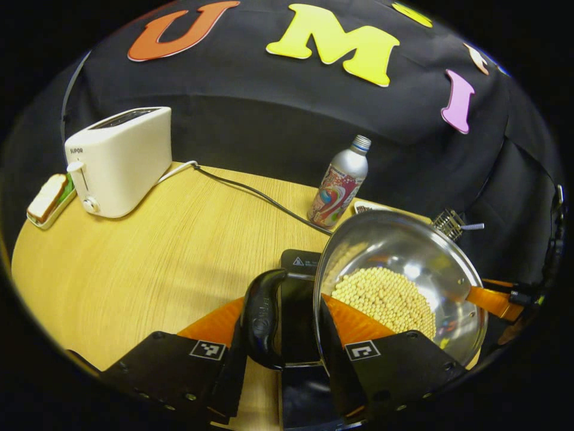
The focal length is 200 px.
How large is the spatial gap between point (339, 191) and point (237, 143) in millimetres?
325

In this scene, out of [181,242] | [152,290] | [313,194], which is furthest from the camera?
[313,194]

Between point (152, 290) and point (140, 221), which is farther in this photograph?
point (140, 221)

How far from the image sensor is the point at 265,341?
8.3 cm

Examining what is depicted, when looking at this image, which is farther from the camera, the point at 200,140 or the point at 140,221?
the point at 200,140

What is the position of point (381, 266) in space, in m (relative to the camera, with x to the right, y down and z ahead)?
(0.114, 0.070, 0.204)

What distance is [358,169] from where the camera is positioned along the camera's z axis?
0.259 m

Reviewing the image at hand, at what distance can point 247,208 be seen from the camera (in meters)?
0.327

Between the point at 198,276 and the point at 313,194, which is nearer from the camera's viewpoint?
the point at 198,276

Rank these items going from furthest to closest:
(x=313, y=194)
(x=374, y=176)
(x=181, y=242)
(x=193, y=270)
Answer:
1. (x=374, y=176)
2. (x=313, y=194)
3. (x=181, y=242)
4. (x=193, y=270)

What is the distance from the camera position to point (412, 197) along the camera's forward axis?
1.878ft

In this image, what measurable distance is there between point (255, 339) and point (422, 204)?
73.0 centimetres

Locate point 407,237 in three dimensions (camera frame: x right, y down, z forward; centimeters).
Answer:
(14.7, 3.0, 20.0)

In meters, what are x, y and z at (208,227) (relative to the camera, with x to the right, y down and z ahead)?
(-0.118, 0.020, 0.269)

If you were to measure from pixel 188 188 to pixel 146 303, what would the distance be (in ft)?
0.797

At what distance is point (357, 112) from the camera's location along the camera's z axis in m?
0.418

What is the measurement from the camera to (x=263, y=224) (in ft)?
1.013

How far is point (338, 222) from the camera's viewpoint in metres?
0.359

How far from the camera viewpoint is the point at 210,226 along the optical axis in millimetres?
272

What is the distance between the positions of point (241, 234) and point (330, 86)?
1.481ft

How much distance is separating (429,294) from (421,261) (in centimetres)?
5.7

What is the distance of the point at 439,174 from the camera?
19.81 inches

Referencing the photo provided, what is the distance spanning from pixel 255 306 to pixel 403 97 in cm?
62.6
